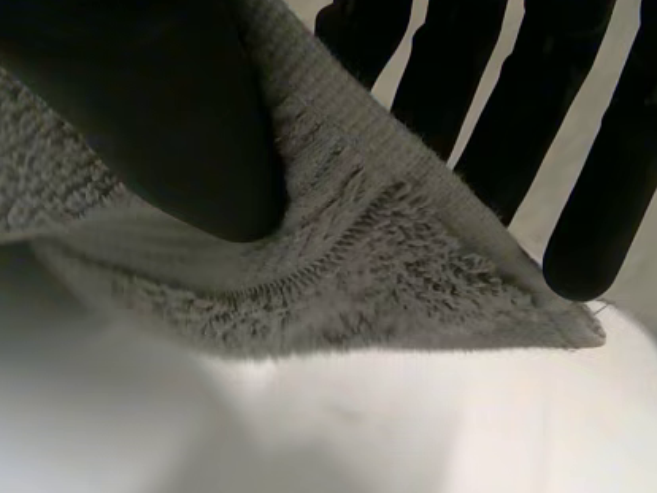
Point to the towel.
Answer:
[407, 268]

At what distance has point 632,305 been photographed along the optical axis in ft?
2.021

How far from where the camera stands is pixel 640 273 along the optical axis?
0.604 meters

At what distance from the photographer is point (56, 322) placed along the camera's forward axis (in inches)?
9.58

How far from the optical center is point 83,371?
9.18 inches

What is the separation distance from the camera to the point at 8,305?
9.42 inches

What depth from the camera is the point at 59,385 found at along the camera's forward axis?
0.225 metres

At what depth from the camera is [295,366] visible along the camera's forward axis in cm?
28.6

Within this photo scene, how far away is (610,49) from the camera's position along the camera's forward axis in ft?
1.824
